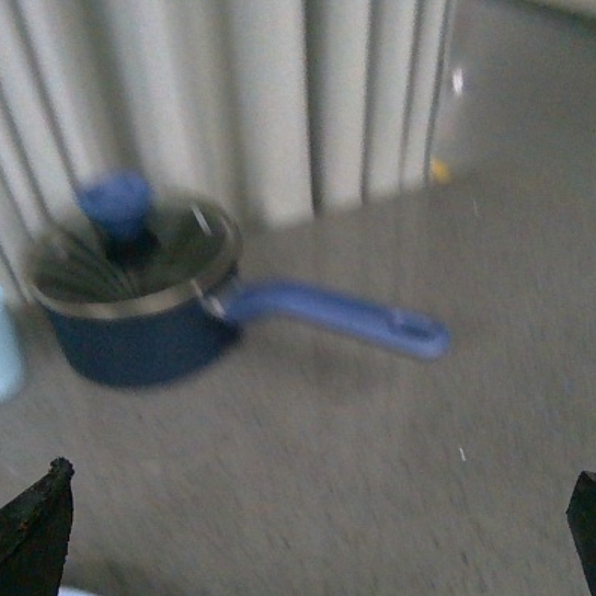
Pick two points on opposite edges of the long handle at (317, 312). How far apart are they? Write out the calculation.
Physical size ≈ 17.2 cm
Edge pixels: (218, 294), (448, 336)
Size in pixels = √((448 - 218)² + (336 - 294)²) = 234 px
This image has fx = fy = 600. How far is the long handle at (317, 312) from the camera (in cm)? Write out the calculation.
Depth = focal length · physical size / size in pixels = 600 · 17.2 / 234 = 44.1 cm
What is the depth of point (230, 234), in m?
0.511
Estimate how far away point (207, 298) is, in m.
0.457
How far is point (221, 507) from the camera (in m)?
0.409
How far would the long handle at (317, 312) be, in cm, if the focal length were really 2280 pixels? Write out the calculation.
Depth = focal length · physical size / size in pixels = 2280 · 17.2 / 234 = 167.6 cm
